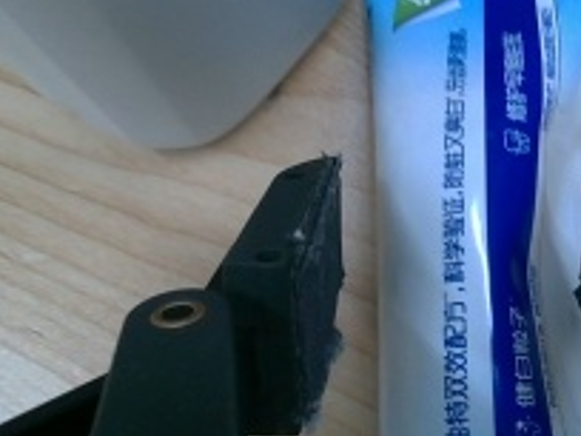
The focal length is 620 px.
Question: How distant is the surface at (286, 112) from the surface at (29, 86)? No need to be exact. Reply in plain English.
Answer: The segment joining the surface at (29, 86) and the surface at (286, 112) has a length of 0.05 m.

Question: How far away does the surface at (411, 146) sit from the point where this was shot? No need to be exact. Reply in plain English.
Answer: The surface at (411, 146) appears at a camera distance of 0.11 m.

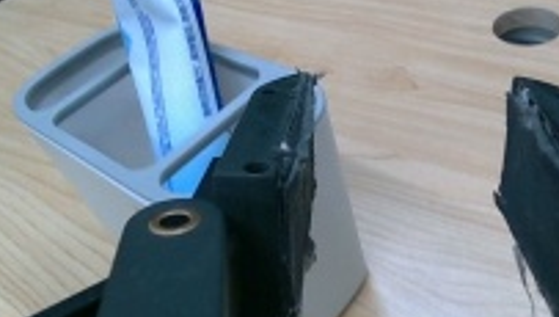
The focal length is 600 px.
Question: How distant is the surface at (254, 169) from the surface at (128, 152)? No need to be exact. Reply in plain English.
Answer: The segment joining the surface at (128, 152) and the surface at (254, 169) has a length of 0.22 m.

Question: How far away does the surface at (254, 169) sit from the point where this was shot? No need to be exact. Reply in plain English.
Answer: The surface at (254, 169) appears at a camera distance of 0.08 m.

